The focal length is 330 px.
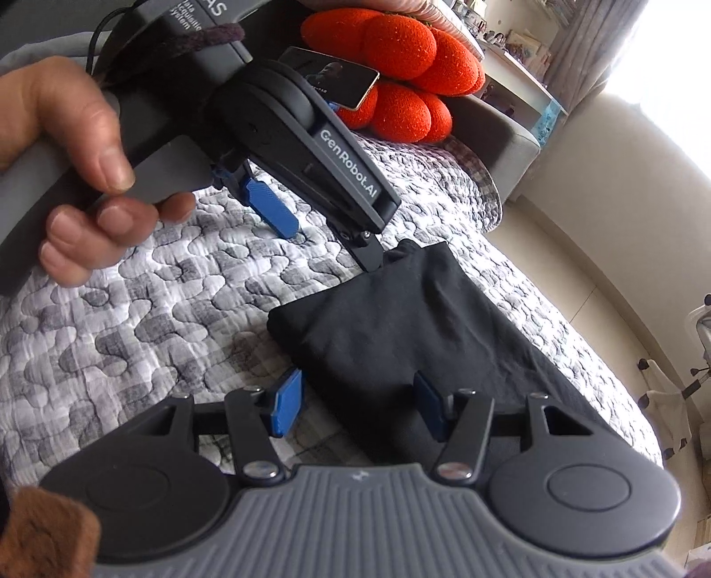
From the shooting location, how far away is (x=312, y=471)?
56mm

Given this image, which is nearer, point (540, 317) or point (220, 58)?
point (220, 58)

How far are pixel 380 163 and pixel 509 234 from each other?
137.8cm

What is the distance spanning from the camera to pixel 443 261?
9.67 inches

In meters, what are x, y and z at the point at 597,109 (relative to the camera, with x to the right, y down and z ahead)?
(1.470, -1.134, 1.371)

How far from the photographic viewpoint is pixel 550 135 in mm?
1545

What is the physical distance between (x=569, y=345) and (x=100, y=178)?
0.399 meters

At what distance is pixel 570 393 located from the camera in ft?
0.662

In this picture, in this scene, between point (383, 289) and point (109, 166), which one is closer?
point (109, 166)

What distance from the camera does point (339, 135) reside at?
108 mm

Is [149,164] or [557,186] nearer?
[149,164]

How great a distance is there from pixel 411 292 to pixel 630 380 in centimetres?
160.9

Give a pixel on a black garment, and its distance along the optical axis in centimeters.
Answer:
(400, 311), 20.4 centimeters

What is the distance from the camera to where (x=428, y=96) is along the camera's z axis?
547 mm

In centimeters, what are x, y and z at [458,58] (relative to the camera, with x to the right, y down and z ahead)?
(17.4, -40.4, 43.6)

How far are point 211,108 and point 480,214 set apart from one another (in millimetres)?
611

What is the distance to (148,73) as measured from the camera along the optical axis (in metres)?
0.078

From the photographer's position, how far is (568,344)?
0.304m

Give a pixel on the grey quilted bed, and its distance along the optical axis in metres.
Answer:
(133, 311), 0.156 metres
